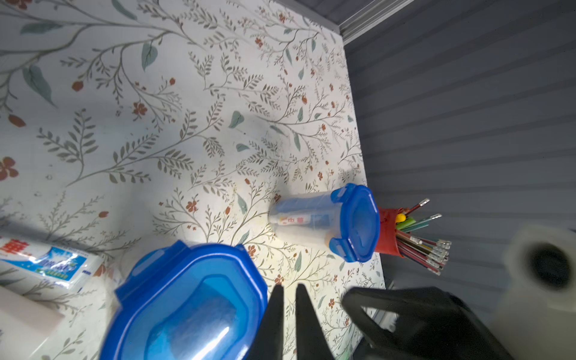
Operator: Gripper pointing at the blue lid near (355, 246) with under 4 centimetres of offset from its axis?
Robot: Nope
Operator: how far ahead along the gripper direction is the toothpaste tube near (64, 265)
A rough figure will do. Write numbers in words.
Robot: Six centimetres
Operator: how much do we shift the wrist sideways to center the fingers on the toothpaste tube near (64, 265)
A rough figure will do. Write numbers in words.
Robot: Eighteen centimetres to the left
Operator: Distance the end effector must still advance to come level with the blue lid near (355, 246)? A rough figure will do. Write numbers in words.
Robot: Eleven centimetres
